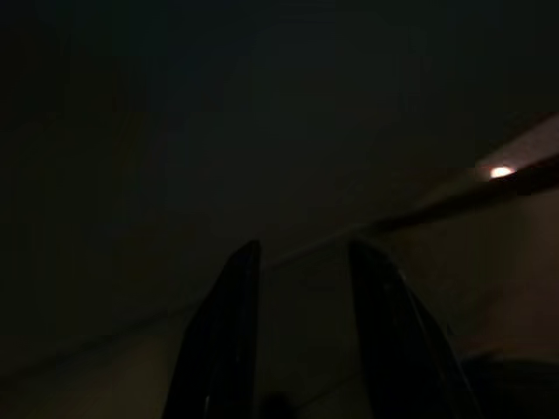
Question: What's the range from the camera to pixel x=480, y=267? Answer in a sentence.
Answer: The camera's distance to pixel x=480, y=267 comes out to 0.836 metres.

Question: What's the range from the camera to pixel x=494, y=310? Answer in a sentence.
Answer: The camera's distance to pixel x=494, y=310 comes out to 0.819 metres.

Question: What's the range from the camera to pixel x=443, y=268? Answer in a sentence.
Answer: The camera's distance to pixel x=443, y=268 comes out to 0.822 metres.

Question: What's the range from the camera to pixel x=501, y=269? Answer in a sentence.
Answer: The camera's distance to pixel x=501, y=269 comes out to 0.844 metres.

Question: What's the range from the camera to pixel x=444, y=236? Answer in a sentence.
Answer: The camera's distance to pixel x=444, y=236 comes out to 0.839 metres.

Question: What's the range from the camera to pixel x=446, y=259? Answer in a sentence.
Answer: The camera's distance to pixel x=446, y=259 comes out to 0.828 metres.

Question: What is the depth value of pixel x=392, y=235? Answer in a sentence.
Answer: Seen from the camera, pixel x=392, y=235 lies at a depth of 0.827 metres.

